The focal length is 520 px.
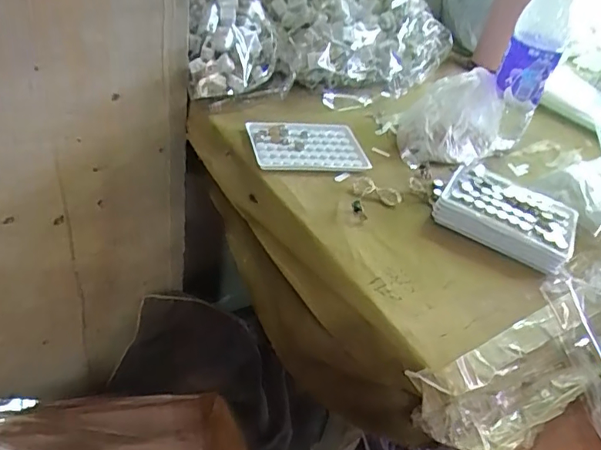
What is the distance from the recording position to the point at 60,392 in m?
0.78

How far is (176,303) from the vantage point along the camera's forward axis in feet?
2.68

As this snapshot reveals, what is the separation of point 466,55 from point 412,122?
406mm

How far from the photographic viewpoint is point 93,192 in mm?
654

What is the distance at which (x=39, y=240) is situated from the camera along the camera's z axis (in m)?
0.65

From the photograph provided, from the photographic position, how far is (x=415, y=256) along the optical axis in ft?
1.60

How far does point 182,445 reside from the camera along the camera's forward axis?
0.79m

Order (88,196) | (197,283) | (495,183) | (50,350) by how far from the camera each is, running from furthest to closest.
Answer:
(197,283) > (50,350) > (88,196) > (495,183)

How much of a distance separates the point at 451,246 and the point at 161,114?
37.9cm

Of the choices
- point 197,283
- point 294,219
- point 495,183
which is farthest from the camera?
point 197,283

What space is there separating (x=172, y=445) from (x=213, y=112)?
0.50 metres

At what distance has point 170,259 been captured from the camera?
792mm

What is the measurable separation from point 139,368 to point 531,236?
60.1cm

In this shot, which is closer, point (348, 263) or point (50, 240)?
point (348, 263)

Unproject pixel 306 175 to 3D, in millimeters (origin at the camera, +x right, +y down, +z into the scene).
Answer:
(6, -54, 570)

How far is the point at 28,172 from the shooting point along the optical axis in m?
0.58

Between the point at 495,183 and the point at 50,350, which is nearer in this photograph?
the point at 495,183

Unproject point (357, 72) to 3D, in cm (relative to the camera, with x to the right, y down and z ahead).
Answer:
(7.9, -21.2, 72.6)

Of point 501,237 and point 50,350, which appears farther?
point 50,350

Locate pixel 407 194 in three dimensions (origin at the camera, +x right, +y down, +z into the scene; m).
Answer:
(0.113, -0.032, 0.553)

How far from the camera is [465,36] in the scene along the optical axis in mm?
960

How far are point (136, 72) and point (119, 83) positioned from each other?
0.084 feet

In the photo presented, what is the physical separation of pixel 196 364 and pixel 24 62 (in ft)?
1.64
